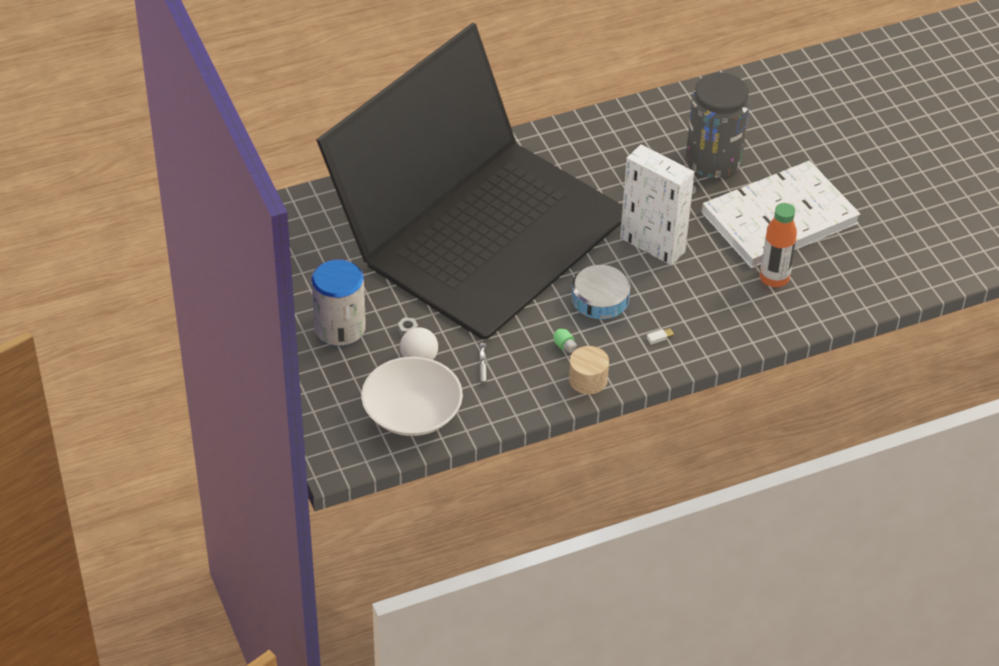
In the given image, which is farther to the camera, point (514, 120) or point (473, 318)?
point (514, 120)

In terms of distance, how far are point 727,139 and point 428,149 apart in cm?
45.8

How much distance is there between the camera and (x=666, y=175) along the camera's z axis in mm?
3242

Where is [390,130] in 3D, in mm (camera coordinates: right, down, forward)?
(-162, -301, 3317)

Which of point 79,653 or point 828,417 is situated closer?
point 79,653

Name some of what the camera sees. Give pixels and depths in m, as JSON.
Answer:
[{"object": "book", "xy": [759, 202], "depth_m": 3.418}, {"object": "bottle", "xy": [779, 246], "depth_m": 3.264}]

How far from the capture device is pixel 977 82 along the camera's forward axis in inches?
143.55

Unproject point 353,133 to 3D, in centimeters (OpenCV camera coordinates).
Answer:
(-21.4, -29.1, 326.5)

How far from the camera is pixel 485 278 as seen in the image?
3311 millimetres

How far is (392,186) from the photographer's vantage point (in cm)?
334.0

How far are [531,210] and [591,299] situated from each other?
22.6 cm

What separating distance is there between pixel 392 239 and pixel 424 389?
297 mm

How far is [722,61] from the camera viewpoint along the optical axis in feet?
16.640

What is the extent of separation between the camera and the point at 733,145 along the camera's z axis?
11.256 ft

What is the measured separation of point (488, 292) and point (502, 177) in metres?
0.244

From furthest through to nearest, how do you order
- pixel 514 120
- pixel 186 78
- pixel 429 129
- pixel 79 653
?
pixel 514 120 → pixel 79 653 → pixel 429 129 → pixel 186 78

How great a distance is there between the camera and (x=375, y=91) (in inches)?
196.18

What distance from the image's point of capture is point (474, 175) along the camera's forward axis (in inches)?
136.17
